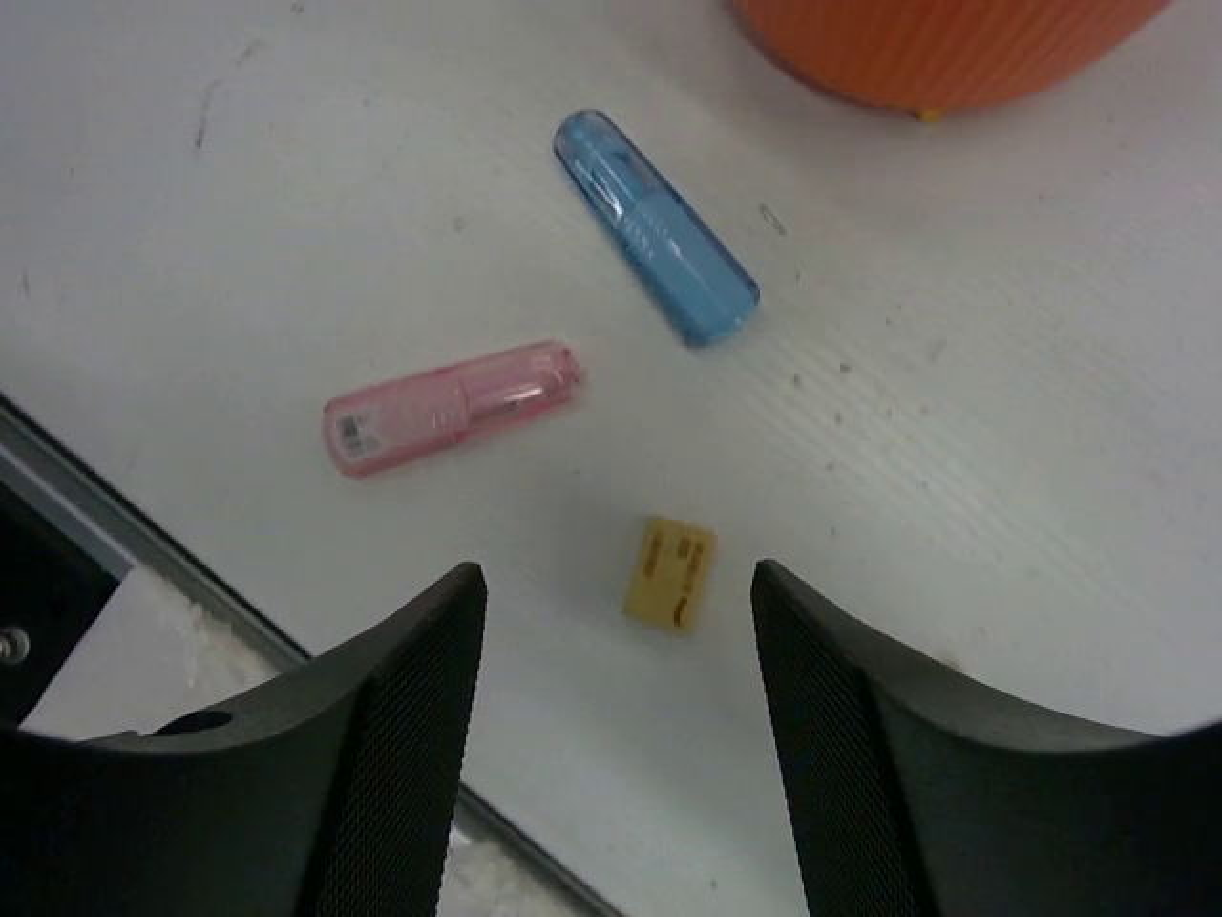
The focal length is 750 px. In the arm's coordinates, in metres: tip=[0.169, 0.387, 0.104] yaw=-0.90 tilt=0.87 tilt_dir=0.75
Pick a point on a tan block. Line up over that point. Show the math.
Tan block: pixel (669, 574)
Spot straight below the gripper: (648, 524)
Gap right in the picture: about 0.007 m
Gap up in the picture: about -0.016 m
Picture right, in the arm's axes = (cos(yaw), sin(yaw)) = (cos(-0.90), sin(-0.90)) = (0.622, -0.783)
Picture up, in the arm's axes = (-sin(yaw), cos(yaw)) = (0.783, 0.622)
Move = gap right * picture right + gap up * picture up = 0.007 * (0.622, -0.783) + (-0.016) * (0.783, 0.622) = (-0.008, -0.015) m
Target = tip + move = (0.169, 0.387) + (-0.008, -0.015) = (0.161, 0.372) m
Length of the move = sqrt((-0.008)^2 + (-0.015)^2) = 0.017 m
Lined up before the move (within 0.02 m)? 0.017 < 0.02, so yes
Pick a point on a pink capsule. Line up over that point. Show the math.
Pink capsule: pixel (455, 409)
Spot straight below the gripper: (648, 524)
Gap right in the picture: about -0.060 m
Gap up in the picture: about 0.036 m
Picture right, in the arm's axes = (cos(yaw), sin(yaw)) = (cos(-0.90), sin(-0.90)) = (0.622, -0.783)
Picture up, in the arm's axes = (-sin(yaw), cos(yaw)) = (0.783, 0.622)
Move = gap right * picture right + gap up * picture up = -0.060 * (0.622, -0.783) + 0.036 * (0.783, 0.622) = (-0.009, 0.069) m
Target = tip + move = (0.169, 0.387) + (-0.009, 0.069) = (0.160, 0.456) m
Length of the move = sqrt((-0.009)^2 + 0.069^2) = 0.070 m
Lined up before the move (within 0.02 m)? 0.070 >= 0.02, so no
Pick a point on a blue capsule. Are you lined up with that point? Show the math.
Blue capsule: pixel (653, 226)
Spot straight below the gripper: (648, 524)
Gap right in the picture: about 0.002 m
Gap up in the picture: about 0.091 m
Picture right, in the arm's axes = (cos(yaw), sin(yaw)) = (cos(-0.90), sin(-0.90)) = (0.622, -0.783)
Picture up, in the arm's axes = (-sin(yaw), cos(yaw)) = (0.783, 0.622)
Move = gap right * picture right + gap up * picture up = 0.002 * (0.622, -0.783) + 0.091 * (0.783, 0.622) = (0.072, 0.055) m
Target = tip + move = (0.169, 0.387) + (0.072, 0.055) = (0.241, 0.442) m
Length of the move = sqrt(0.072^2 + 0.055^2) = 0.091 m
Lined up (within 0.02 m)? 0.091 >= 0.02, so no
